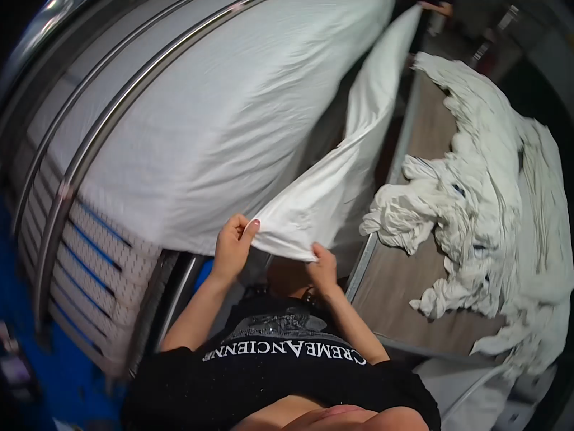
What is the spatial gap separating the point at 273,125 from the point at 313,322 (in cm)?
59.4

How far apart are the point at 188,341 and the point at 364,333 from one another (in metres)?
0.35

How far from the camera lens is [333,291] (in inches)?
18.28

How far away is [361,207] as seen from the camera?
1.50 m

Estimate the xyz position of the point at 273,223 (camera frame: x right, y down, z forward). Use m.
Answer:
(-0.026, 0.014, 0.413)

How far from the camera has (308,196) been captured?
484 millimetres

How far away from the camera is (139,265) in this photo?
0.42 m

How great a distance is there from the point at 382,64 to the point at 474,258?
3.357 feet

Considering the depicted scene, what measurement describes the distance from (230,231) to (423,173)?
3.028 feet

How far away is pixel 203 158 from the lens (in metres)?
0.48

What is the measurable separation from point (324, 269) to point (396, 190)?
0.59 meters

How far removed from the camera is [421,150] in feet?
3.20

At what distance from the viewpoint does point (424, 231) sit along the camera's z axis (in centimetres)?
81.3

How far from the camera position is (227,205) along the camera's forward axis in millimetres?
653

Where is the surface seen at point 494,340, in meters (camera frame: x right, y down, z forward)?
(1.207, 0.739, 0.696)

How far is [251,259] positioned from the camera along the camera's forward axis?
54.81 inches

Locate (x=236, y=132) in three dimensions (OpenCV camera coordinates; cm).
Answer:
(-13.5, -21.7, 54.2)

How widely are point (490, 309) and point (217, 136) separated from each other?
147.6 cm
